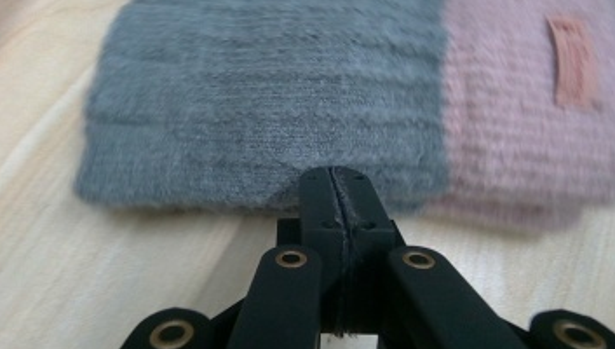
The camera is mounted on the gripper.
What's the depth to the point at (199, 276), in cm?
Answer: The point at (199, 276) sits about 10.9 cm away.
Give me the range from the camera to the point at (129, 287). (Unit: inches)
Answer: Close to 4.2 in.
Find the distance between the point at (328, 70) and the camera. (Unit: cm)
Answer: The depth is 11.1 cm.
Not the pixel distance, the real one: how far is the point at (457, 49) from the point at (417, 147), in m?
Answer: Best guess: 0.032 m.
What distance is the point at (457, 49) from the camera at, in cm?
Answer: 11.0 cm or so.
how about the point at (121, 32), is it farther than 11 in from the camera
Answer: No
